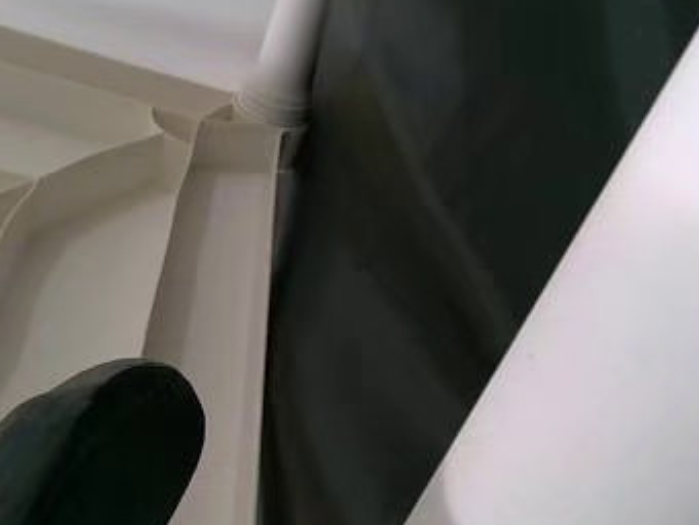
The z-distance from the camera to the spot at (42, 17) is 562 millimeters.
Of the pair the spot at (237, 97) and the spot at (54, 466), the one farther out is the spot at (237, 97).
Measured from the camera, the spot at (124, 25) is 570 millimeters away.
